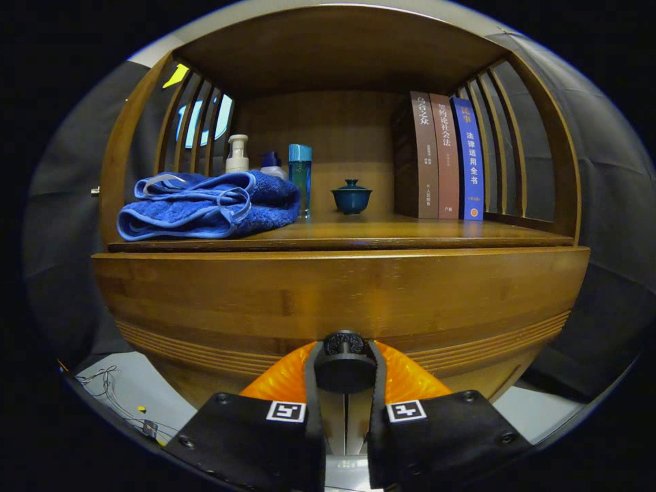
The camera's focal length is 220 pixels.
est. distance the small lidded teal cup at (350,196) to the pump bottle at (238,154) (cm)	22.0
estimated depth of the surface at (536,275) (cm)	11.7
depth to the blue-capped bottle at (300,179) (cm)	34.7
excess range of the small lidded teal cup at (350,196) relative to the round dark knob at (345,359) (cm)	26.6
